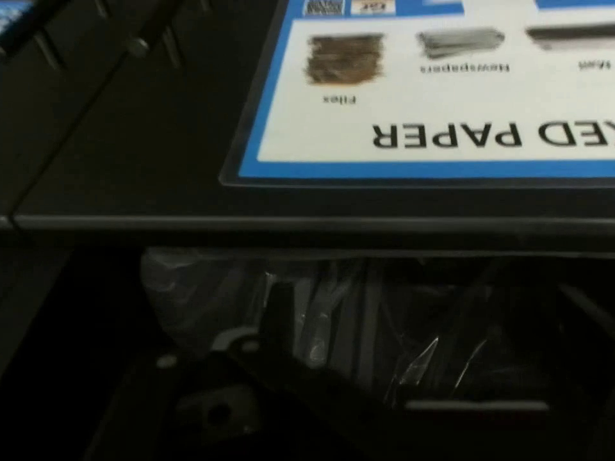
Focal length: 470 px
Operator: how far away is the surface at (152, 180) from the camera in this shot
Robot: approx. 8.5 in
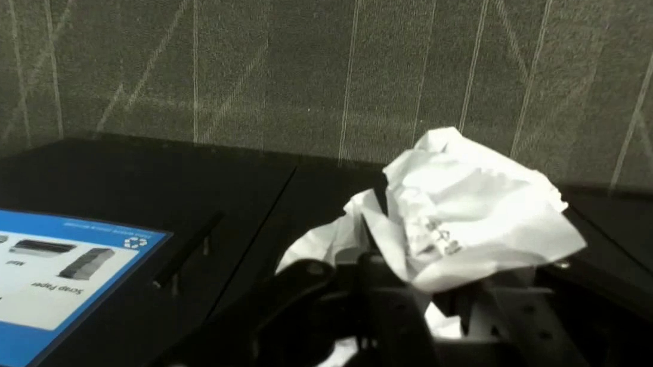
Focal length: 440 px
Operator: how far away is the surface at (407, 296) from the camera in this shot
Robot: approx. 4.0 in
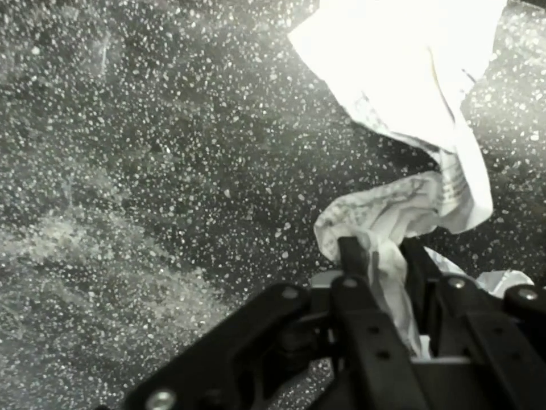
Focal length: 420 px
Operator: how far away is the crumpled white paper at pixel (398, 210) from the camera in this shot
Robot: approx. 6.4 in
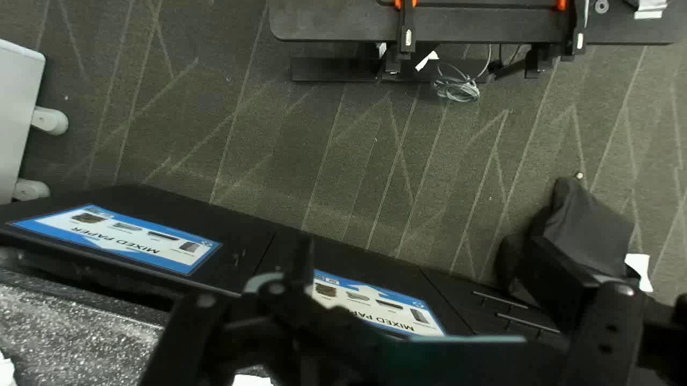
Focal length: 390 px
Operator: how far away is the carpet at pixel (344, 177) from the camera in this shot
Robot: approx. 51.8 in
